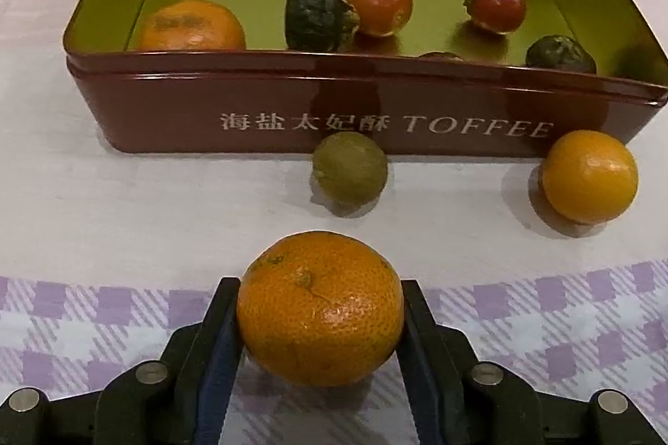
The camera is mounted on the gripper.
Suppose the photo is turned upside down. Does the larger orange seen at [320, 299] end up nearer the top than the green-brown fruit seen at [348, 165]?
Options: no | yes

yes

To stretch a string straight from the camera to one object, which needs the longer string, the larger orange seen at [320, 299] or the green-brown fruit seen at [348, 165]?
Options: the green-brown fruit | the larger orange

the green-brown fruit

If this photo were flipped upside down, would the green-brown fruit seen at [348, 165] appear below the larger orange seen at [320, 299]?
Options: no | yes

yes

